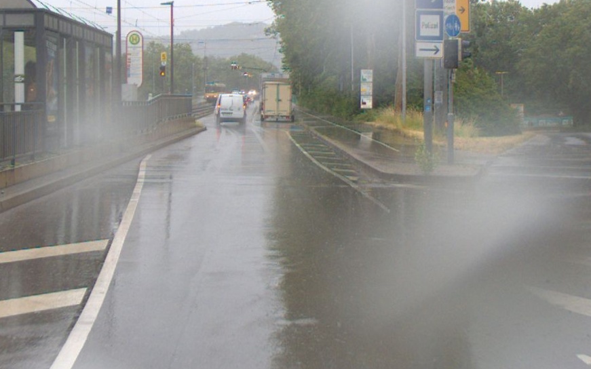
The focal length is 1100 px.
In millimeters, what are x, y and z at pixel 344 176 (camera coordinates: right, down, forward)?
(981, -167, 22253)

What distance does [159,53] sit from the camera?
5582cm

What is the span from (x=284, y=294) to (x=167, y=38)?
48214mm

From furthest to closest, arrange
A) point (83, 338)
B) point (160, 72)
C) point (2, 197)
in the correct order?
point (160, 72), point (2, 197), point (83, 338)

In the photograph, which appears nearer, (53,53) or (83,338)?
(83,338)

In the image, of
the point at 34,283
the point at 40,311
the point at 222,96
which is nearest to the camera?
the point at 40,311

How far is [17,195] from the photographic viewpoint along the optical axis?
1582 cm

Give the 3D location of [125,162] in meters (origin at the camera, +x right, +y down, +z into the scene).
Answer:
(-4.01, -0.49, 25.85)

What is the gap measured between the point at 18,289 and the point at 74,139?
45.6 ft

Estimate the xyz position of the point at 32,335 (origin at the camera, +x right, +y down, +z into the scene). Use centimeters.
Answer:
(-172, 94, 725)

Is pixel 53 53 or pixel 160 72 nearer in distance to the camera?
pixel 53 53

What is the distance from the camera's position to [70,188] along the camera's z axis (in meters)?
18.6

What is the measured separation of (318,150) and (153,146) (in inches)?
448

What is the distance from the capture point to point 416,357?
73.7 feet

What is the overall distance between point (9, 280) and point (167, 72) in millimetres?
47463

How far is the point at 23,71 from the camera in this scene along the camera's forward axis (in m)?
19.8

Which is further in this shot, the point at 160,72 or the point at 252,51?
the point at 160,72

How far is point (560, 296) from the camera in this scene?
8.98m

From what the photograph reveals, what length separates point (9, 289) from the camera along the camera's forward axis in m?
8.91

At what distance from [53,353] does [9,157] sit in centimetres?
1078

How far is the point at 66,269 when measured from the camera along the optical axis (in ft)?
33.0

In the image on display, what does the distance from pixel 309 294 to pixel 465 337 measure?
33592mm

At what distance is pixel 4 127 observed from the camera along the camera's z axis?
16451mm
